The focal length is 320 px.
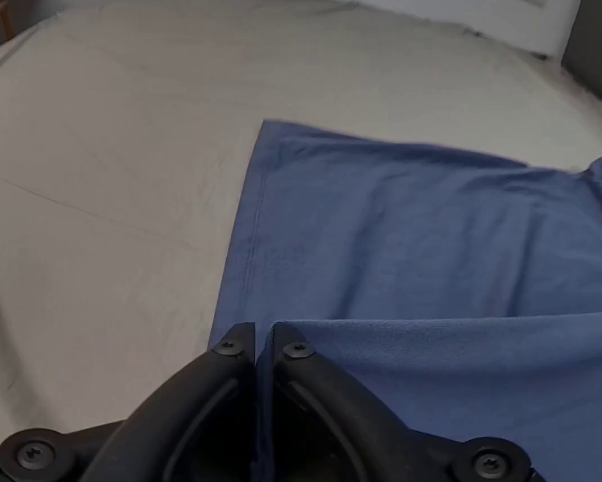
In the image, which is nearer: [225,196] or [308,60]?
[225,196]

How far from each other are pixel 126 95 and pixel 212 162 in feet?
0.681

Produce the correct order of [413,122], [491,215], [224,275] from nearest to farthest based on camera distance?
[224,275] → [491,215] → [413,122]

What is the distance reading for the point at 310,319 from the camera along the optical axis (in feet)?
0.698

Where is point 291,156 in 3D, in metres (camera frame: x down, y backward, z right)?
(-0.086, -0.318, -0.009)

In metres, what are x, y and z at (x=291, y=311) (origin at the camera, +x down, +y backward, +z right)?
(0.048, -0.215, -0.006)

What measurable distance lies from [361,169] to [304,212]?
0.086 meters

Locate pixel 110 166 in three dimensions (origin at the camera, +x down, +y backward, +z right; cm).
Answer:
(-6.9, -27.8, -19.1)

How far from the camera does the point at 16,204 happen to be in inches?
9.05

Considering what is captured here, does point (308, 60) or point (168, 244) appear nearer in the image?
point (168, 244)

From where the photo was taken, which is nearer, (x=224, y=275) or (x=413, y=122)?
(x=224, y=275)

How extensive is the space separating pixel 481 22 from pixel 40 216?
4.528 ft

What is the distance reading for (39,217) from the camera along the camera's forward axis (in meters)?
0.227

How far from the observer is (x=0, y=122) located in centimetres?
30.2

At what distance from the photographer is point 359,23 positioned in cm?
70.6

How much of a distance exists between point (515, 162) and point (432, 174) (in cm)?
14.8

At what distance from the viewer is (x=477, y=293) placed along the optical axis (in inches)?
9.28

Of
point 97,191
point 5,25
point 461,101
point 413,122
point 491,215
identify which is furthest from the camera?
point 5,25

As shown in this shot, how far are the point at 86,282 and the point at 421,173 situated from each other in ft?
1.071

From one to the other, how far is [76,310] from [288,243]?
0.167m

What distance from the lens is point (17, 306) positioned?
6.97 inches

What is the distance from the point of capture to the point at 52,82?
382 millimetres

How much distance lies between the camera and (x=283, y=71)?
1.475ft
